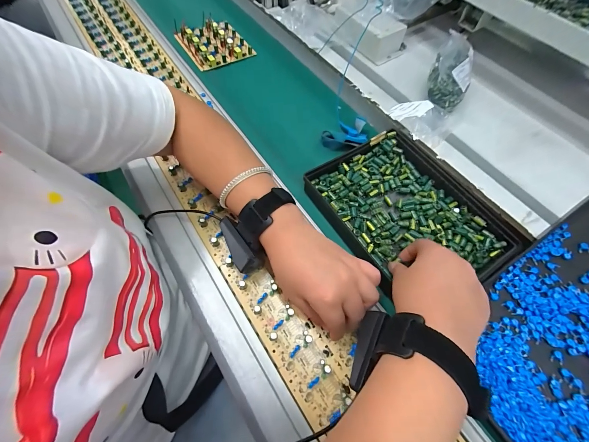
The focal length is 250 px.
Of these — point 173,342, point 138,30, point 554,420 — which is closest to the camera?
point 554,420

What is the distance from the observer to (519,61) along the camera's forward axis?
2.538 ft

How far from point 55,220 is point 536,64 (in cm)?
119.4

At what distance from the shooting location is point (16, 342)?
0.160 meters

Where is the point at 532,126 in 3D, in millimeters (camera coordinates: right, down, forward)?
(569, -224, 599)

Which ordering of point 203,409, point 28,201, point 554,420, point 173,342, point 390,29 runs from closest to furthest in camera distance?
1. point 28,201
2. point 554,420
3. point 173,342
4. point 203,409
5. point 390,29

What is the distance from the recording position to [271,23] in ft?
1.711

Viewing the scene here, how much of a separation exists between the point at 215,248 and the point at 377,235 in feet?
0.702

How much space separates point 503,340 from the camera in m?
0.264

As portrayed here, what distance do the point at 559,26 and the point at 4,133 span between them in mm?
923

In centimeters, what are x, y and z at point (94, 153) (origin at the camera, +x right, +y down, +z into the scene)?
(-18.4, -6.2, 23.2)

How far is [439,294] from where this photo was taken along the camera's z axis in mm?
202

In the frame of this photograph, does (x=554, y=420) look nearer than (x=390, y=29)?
Yes

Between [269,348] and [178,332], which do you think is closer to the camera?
[269,348]

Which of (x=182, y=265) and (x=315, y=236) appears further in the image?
(x=182, y=265)

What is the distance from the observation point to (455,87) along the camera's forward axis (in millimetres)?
566

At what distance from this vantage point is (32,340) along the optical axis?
0.547 ft

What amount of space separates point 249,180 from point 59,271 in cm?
17.4

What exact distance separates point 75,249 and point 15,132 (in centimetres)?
8.8

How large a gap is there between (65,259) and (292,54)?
516mm

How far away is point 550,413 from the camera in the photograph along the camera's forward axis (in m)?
0.240

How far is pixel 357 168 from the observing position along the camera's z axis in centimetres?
37.0

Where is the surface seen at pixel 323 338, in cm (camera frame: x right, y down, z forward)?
(3.4, 13.6, 29.2)
